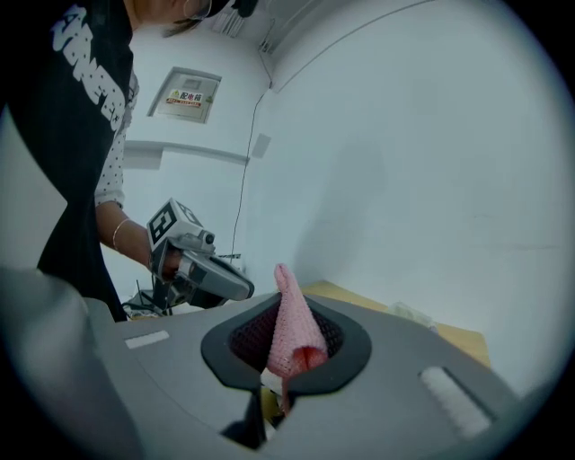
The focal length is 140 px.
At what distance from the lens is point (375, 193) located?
1.295 feet

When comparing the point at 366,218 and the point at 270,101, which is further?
the point at 270,101

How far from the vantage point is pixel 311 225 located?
0.623m

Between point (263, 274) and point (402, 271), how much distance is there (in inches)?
33.54

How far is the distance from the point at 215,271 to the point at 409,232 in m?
0.466

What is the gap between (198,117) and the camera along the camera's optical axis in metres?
0.759

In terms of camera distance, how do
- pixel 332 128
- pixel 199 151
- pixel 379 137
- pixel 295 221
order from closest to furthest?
pixel 379 137 → pixel 332 128 → pixel 295 221 → pixel 199 151

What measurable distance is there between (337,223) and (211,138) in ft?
3.425

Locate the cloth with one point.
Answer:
(292,328)

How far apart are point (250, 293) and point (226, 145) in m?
1.107

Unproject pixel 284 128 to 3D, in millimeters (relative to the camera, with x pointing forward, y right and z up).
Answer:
(814, -30, 673)

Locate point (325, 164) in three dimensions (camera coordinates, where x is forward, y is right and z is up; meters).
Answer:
(0.559, 0.164, 0.275)

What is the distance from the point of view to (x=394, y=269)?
339 millimetres

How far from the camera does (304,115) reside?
25.99 inches

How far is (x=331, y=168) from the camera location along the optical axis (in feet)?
1.750

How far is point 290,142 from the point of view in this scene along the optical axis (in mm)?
758

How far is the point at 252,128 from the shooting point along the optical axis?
983mm

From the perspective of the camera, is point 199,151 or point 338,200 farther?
point 199,151
